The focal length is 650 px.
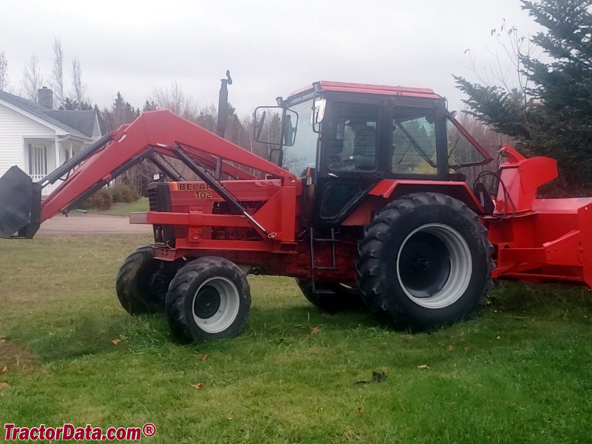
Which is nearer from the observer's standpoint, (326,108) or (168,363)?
(168,363)

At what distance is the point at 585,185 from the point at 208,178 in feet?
17.5

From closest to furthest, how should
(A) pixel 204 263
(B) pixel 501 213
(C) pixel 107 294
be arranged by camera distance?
1. (A) pixel 204 263
2. (B) pixel 501 213
3. (C) pixel 107 294

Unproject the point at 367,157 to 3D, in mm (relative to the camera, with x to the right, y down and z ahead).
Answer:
(770, -700, 7019)

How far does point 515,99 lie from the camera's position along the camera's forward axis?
9584 millimetres

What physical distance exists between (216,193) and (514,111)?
478 cm

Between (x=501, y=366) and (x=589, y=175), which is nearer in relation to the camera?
(x=501, y=366)

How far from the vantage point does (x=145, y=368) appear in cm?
533

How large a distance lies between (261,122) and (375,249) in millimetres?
1953

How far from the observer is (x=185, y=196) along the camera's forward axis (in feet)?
22.7

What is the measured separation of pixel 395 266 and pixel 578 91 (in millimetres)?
3895

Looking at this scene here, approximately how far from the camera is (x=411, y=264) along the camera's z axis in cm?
708

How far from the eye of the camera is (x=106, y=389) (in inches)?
191

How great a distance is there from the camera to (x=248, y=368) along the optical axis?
5.34m

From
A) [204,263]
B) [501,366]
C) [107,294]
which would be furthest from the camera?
[107,294]

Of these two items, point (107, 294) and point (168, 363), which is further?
point (107, 294)

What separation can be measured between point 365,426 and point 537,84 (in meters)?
6.95

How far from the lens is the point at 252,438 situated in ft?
13.1

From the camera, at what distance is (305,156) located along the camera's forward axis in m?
7.29

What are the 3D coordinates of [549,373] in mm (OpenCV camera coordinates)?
(1955, 1173, 5007)

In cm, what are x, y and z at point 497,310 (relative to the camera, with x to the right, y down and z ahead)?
(236, 104, 760)

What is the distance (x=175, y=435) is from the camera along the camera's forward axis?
160 inches

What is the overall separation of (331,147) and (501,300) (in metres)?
3.02
